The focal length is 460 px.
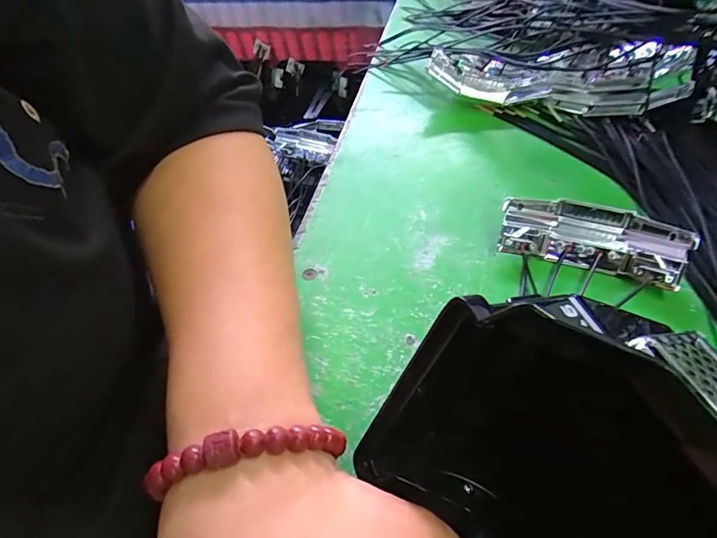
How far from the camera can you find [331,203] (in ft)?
1.085

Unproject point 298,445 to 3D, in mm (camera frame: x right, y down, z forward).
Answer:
(-20, 58, 151)

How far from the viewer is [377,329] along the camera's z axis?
0.260 m

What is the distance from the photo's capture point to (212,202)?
0.218 m

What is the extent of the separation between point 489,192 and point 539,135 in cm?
8.1

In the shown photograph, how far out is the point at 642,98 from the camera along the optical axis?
33.0 cm

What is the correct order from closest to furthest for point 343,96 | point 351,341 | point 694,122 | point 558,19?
point 351,341 → point 694,122 → point 558,19 → point 343,96

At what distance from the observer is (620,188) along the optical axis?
1.025ft

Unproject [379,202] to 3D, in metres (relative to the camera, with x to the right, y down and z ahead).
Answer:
(0.015, -0.048, 0.328)

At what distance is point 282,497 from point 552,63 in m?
0.352

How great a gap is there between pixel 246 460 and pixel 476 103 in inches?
13.18

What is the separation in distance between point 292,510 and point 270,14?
92.2 centimetres

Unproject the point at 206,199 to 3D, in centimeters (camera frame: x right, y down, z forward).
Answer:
(-7.2, -3.3, 21.7)

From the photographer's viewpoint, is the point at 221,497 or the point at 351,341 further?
the point at 351,341

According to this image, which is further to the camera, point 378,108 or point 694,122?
point 378,108

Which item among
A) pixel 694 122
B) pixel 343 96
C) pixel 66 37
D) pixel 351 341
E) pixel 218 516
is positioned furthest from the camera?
pixel 343 96

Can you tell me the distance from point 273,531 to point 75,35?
0.172m

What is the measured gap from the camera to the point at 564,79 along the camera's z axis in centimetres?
35.4

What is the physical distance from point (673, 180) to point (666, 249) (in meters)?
0.070

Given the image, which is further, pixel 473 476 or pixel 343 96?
pixel 343 96

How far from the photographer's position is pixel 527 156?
0.344 meters

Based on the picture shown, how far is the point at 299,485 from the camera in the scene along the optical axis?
0.472 ft

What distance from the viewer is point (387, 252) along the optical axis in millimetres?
297
